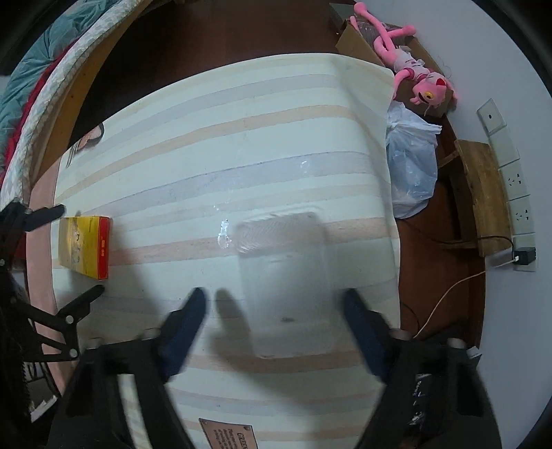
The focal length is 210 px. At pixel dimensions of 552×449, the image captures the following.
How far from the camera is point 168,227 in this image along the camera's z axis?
0.468 feet

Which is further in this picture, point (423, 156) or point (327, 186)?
point (423, 156)

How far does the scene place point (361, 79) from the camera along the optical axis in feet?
0.524

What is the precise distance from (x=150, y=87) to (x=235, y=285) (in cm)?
111.3

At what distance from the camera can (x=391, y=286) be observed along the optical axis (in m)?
0.124

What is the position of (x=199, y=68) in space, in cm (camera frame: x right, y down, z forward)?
(-33.1, -73.5, 68.9)

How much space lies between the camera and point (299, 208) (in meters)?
0.132

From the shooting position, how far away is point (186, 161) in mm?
146

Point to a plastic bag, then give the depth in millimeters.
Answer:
(412, 162), 453 millimeters

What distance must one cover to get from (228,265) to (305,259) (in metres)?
0.050

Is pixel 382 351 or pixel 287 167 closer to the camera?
pixel 382 351

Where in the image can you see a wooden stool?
[483, 193]

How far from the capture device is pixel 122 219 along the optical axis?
0.150 m

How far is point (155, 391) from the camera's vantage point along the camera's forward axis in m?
0.044

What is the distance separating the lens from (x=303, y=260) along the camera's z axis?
0.118 metres

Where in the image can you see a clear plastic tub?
(286,276)

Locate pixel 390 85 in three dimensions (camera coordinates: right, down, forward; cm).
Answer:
(13.5, -17.4, 17.5)

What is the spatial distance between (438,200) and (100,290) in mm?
779

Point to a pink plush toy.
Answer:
(411, 69)

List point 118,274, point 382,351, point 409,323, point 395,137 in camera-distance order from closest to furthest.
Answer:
point 382,351 < point 118,274 < point 395,137 < point 409,323

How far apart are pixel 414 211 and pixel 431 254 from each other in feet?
0.469
